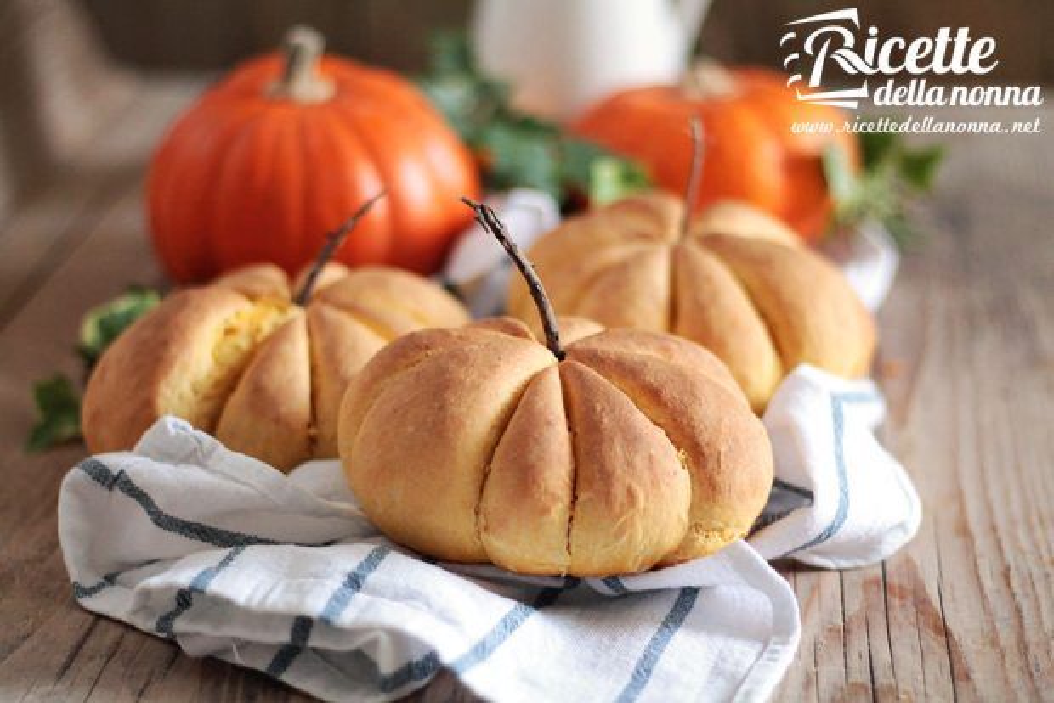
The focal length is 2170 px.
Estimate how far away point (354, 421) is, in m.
0.613
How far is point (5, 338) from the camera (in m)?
0.771
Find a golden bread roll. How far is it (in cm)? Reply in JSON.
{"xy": [553, 447], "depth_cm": 58.2}
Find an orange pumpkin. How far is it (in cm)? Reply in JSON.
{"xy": [308, 167], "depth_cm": 77.3}
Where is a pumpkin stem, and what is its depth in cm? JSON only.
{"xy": [524, 269], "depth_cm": 60.5}
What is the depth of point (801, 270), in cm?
68.1
